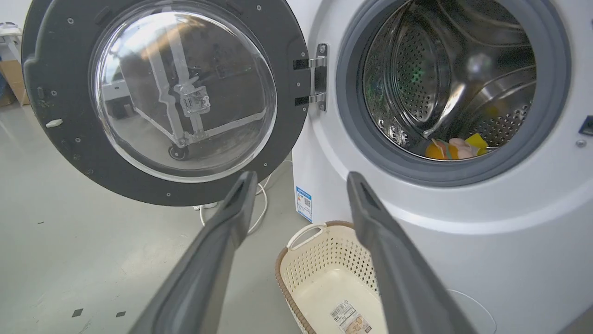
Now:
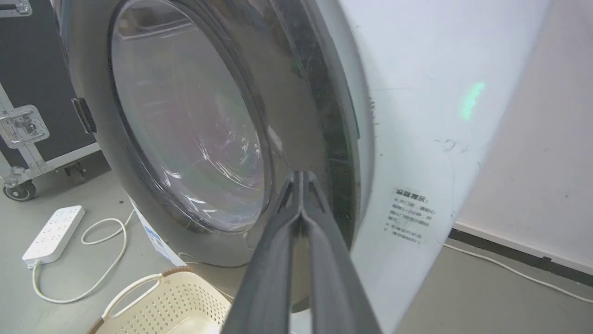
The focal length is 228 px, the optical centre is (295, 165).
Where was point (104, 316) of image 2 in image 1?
[288, 246]
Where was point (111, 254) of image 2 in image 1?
[256, 209]
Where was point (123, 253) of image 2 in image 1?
[266, 209]
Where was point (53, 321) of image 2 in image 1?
hidden
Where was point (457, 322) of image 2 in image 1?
out of view
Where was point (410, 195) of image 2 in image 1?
out of view
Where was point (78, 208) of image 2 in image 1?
hidden
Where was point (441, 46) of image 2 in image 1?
out of view
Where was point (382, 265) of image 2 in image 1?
out of view
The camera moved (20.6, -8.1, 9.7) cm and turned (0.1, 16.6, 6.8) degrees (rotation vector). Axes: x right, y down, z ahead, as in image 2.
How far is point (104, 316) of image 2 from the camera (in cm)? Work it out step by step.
In image 1: (288, 246)
Lens distortion: too large to triangulate
Depth ≈ 38.9 cm
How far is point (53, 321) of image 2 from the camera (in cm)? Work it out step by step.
In image 1: hidden, so can't triangulate
Depth ≈ 51.1 cm
